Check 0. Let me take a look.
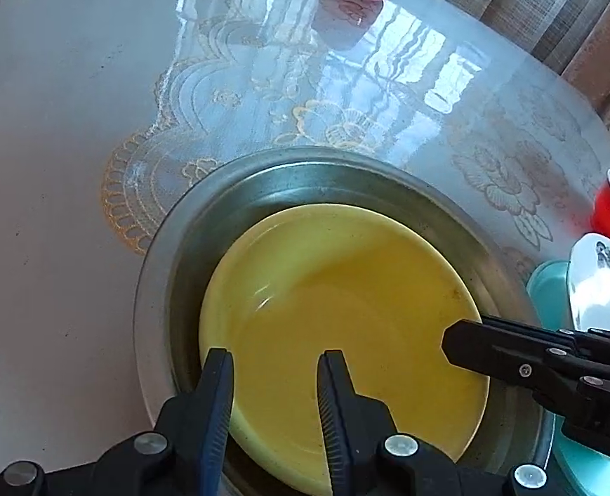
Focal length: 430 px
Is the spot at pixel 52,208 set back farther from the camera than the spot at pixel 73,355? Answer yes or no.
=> yes
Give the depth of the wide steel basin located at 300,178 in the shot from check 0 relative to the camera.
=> 185 mm
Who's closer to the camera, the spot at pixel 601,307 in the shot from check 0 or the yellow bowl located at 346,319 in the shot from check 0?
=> the yellow bowl located at 346,319 in the shot from check 0
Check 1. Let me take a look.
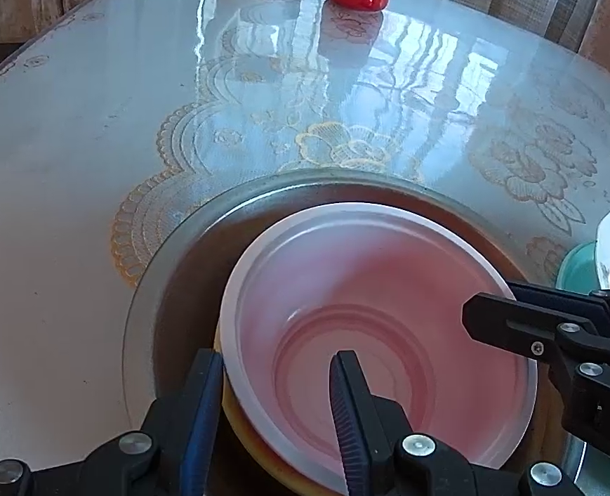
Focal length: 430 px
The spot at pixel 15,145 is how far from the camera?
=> 250 mm
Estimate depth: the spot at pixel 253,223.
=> 177 mm
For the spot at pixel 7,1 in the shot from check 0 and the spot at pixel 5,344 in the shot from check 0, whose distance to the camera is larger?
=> the spot at pixel 7,1 in the shot from check 0
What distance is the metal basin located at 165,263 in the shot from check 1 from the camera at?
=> 148 mm
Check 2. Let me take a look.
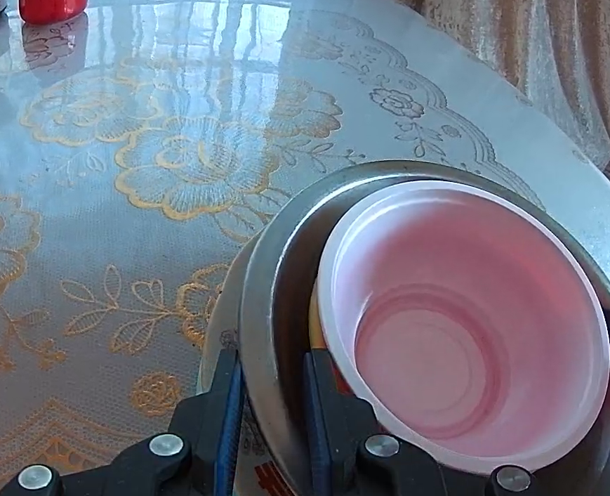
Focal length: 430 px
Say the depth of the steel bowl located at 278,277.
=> 137 mm
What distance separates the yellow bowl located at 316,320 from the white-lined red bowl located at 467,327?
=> 95 mm
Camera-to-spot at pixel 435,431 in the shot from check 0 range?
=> 156 mm
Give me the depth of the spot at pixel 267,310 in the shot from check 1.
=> 170 mm
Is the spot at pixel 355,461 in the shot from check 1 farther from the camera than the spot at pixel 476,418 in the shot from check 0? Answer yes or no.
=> no
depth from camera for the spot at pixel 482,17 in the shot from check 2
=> 815 mm
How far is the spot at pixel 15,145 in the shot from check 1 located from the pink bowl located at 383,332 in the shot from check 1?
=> 271 mm
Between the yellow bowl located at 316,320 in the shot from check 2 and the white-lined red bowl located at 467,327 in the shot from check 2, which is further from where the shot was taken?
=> the white-lined red bowl
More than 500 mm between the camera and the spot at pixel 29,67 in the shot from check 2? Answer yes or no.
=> no
